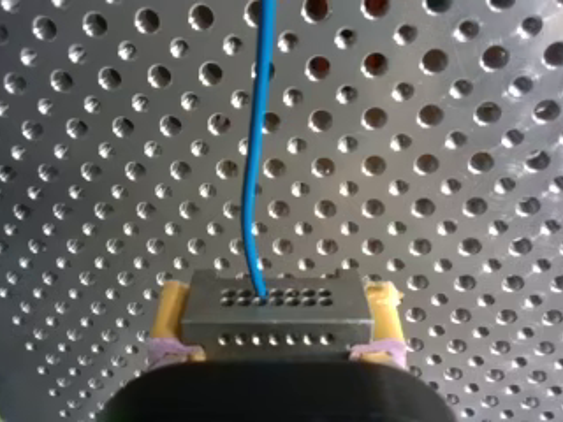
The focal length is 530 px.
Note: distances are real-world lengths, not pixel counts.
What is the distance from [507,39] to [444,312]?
12.4 cm

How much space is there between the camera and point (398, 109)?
0.198 m

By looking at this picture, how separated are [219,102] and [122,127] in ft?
0.145

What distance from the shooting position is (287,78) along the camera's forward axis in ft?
0.643

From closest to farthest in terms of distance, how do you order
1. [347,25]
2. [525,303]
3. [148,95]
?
[347,25]
[148,95]
[525,303]

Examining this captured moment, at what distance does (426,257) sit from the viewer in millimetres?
232

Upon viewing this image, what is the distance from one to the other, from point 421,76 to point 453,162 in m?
0.037

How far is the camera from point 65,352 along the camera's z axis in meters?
0.295

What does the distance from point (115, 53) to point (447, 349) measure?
7.90 inches

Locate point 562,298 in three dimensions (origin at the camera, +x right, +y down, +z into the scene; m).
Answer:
(0.123, 0.038, 0.236)

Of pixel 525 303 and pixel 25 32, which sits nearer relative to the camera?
pixel 25 32

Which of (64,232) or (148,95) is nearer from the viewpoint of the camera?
(148,95)

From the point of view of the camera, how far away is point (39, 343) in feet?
0.965

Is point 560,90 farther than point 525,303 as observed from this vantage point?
No

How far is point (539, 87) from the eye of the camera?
18.8cm

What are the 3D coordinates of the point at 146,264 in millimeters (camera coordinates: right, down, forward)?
(-65, 26, 256)

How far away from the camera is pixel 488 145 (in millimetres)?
201

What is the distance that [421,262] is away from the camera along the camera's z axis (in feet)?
0.767

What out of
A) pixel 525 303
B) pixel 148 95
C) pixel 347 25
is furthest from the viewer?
pixel 525 303

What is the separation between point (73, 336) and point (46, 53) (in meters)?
0.158

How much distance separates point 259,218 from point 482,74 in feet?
0.340

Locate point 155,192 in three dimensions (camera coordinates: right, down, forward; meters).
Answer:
(-0.055, -0.008, 0.230)

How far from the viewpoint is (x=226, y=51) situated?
0.193m
